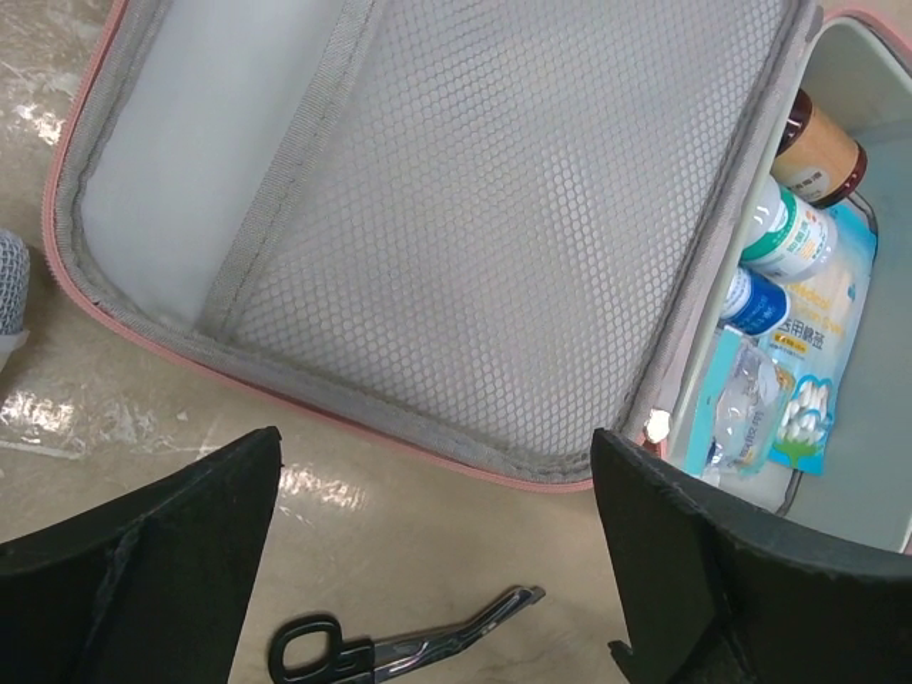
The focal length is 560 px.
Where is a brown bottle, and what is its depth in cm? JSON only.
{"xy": [821, 164], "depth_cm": 29.7}
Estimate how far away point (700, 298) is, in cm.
22.1
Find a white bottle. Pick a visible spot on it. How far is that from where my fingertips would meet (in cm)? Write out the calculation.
Where the fingertips would meet: at (434, 438), depth ≈ 14.8 cm
White bottle: at (793, 238), depth ≈ 28.9 cm
Ahead = object depth - fingertip depth = 28.9 - 14.8 = 14.1 cm
Right of the fingertips ≈ 18.0 cm
Down from the fingertips ≈ -8.1 cm
Total distance = √(ahead² + right² + down²) = √(14.1² + 18.0² + (-8.1)²) = 24.3 cm
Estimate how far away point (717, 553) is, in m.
0.076
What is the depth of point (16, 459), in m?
0.194
